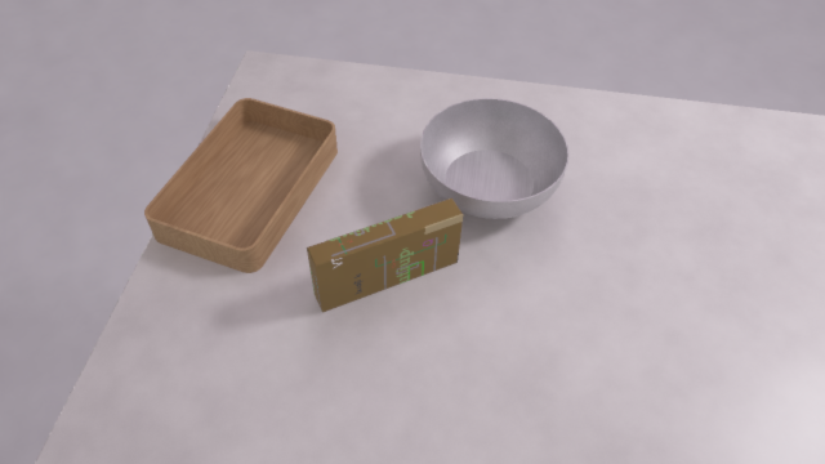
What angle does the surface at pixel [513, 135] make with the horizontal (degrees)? 51 degrees
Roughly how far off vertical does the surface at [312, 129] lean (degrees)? 0 degrees
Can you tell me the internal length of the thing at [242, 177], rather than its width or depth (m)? 0.157 m
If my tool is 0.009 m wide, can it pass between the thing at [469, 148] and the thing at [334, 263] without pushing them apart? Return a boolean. true
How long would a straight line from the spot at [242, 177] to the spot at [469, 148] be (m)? 0.209 m
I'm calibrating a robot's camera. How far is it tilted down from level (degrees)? 51 degrees
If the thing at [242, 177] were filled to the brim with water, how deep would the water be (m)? 0.027 m
